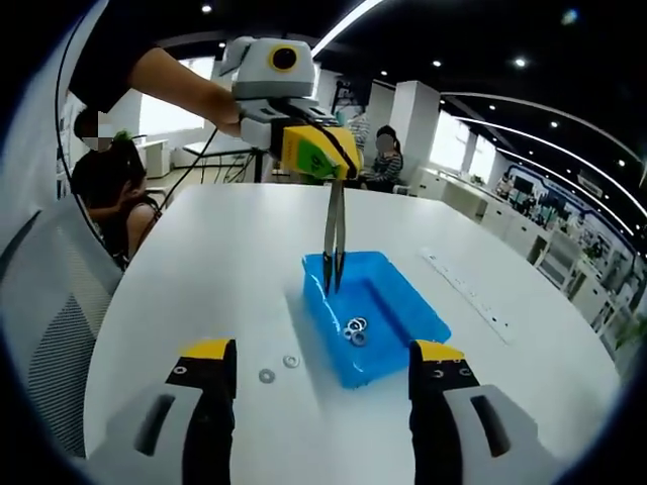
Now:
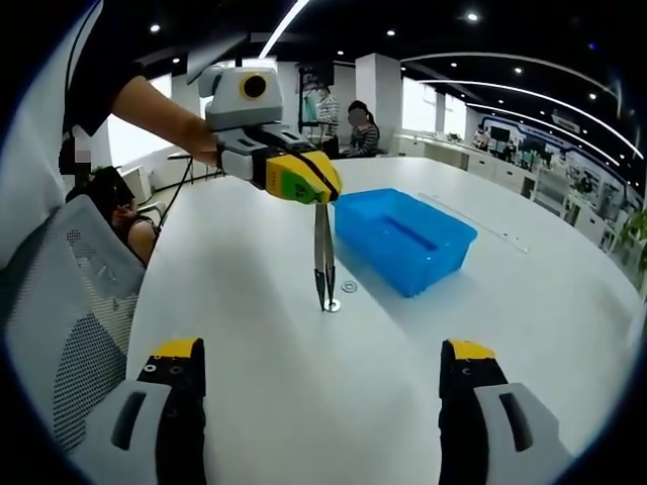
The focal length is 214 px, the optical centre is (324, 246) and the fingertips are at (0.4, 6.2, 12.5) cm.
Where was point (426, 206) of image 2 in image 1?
[408, 285]
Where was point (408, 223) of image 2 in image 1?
[387, 297]
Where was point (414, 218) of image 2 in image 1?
[394, 294]
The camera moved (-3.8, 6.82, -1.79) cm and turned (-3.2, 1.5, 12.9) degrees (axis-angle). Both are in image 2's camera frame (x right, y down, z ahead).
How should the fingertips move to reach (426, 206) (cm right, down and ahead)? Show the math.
In image 1: (408, 285)
Lens distortion: too large to triangulate
Depth: about 27.5 cm
Right of the camera: about 14.4 cm
Down from the camera: about -5.7 cm
From the fingertips = (right, down, depth) - fingertips = (14.4, -5.7, 27.5) - (0.4, 6.2, 12.5) = (14.0, -11.9, 15.0) cm
Would the fingertips close on that exact spot? no
